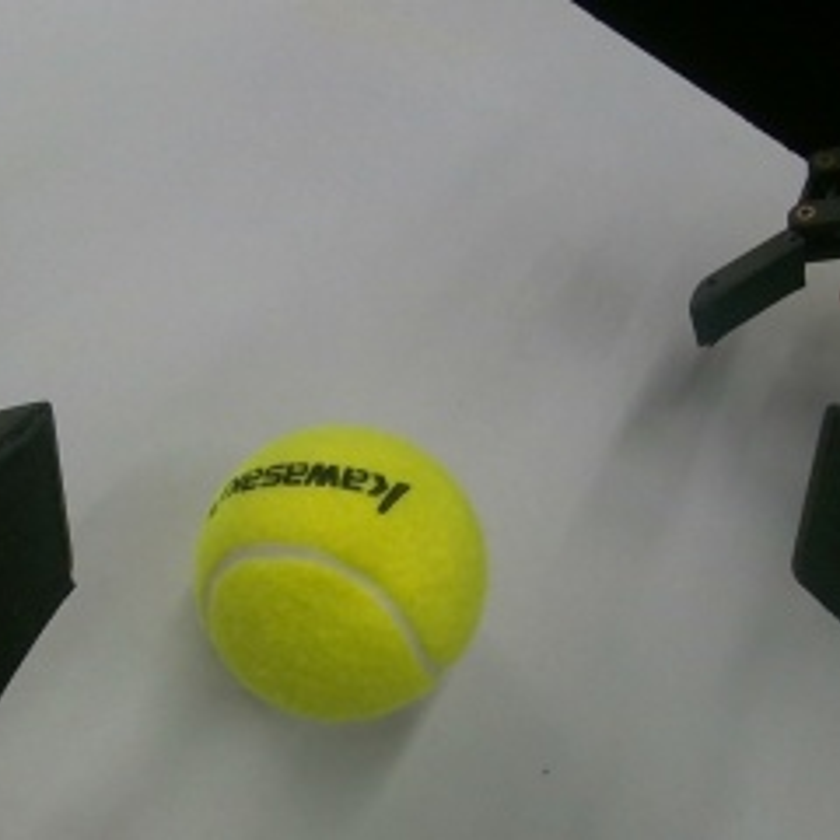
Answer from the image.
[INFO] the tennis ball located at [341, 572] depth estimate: 14.6 centimeters
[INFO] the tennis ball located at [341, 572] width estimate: 6.1 centimeters
